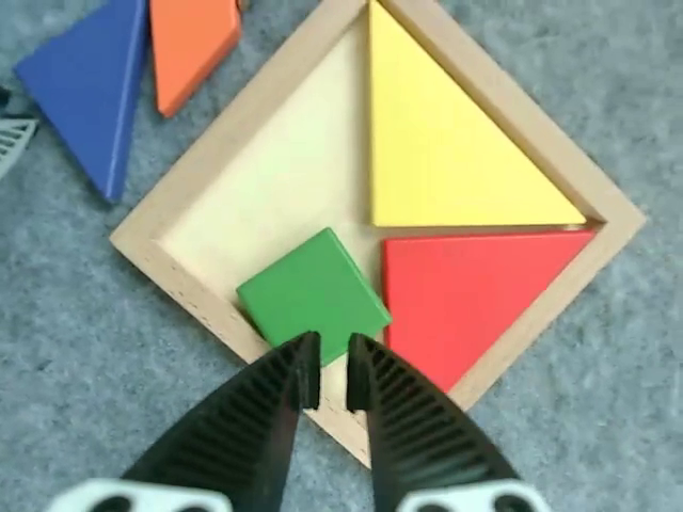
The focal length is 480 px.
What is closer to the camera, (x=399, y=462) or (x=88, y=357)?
(x=399, y=462)

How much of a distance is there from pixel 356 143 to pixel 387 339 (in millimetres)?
64

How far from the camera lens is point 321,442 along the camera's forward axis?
163 millimetres

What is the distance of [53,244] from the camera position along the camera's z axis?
0.153 meters

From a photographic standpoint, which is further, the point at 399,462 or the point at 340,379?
the point at 340,379

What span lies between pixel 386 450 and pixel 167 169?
114 millimetres

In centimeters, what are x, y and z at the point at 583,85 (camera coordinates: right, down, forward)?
(7.6, -5.6, 16.0)

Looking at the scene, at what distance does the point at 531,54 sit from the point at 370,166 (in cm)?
6.5

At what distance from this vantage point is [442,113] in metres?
0.149

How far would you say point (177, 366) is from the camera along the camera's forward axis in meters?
0.159

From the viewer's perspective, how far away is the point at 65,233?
0.501ft

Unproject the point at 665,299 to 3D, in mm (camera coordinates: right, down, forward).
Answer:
(108, 15, 167)

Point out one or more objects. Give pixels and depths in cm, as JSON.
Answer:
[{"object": "green square", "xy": [312, 293], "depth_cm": 14.9}, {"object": "tray", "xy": [523, 122], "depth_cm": 15.1}]

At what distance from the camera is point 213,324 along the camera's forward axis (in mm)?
149

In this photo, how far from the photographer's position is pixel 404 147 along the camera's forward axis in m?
0.149

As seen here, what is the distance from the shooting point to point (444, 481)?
78 mm

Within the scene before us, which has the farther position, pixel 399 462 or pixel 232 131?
pixel 232 131

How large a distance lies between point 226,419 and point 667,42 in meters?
0.178
